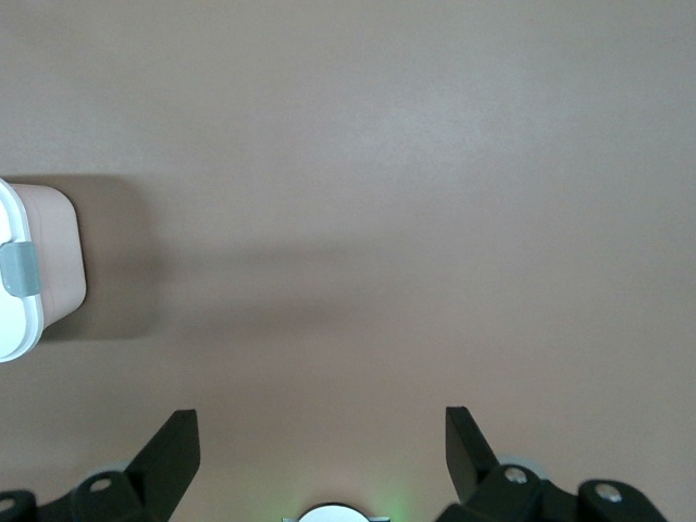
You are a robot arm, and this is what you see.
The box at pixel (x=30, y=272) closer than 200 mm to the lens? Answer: No
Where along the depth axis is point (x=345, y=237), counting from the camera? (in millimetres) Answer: 624
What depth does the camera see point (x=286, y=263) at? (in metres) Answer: 0.634
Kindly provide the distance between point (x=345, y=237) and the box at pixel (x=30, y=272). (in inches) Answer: 15.7
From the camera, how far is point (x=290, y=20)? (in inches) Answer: 22.4
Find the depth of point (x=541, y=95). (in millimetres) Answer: 576
